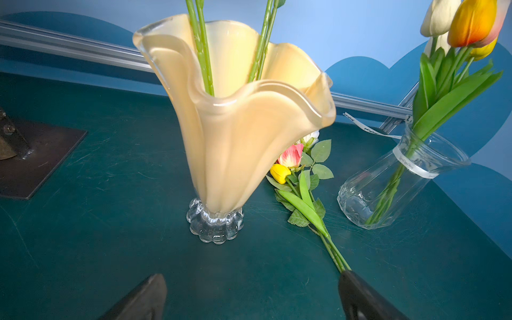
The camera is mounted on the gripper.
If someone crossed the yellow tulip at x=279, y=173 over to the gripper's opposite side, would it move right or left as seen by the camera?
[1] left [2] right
1
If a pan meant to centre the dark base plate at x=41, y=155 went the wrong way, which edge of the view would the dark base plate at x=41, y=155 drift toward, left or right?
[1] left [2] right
1
